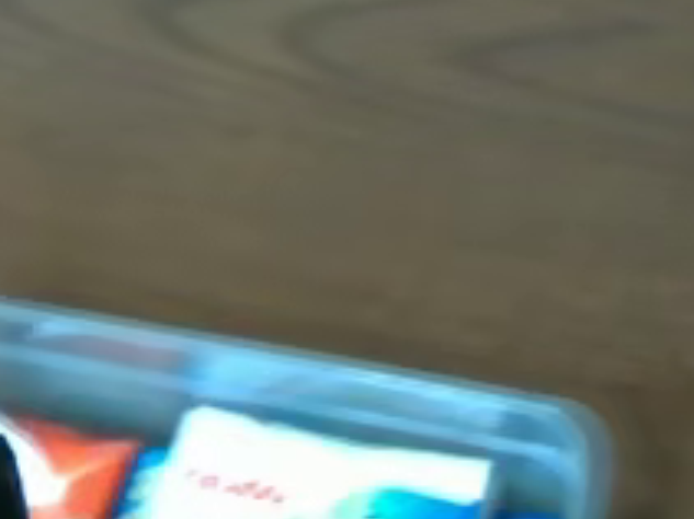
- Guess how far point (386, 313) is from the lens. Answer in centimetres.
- 49.5 cm
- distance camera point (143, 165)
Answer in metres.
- 0.581 m
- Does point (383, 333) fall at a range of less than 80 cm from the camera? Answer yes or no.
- Yes
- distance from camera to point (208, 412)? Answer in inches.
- 16.9 in
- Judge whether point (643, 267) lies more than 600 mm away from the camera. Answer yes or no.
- No
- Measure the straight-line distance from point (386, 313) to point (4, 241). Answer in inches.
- 8.2 in
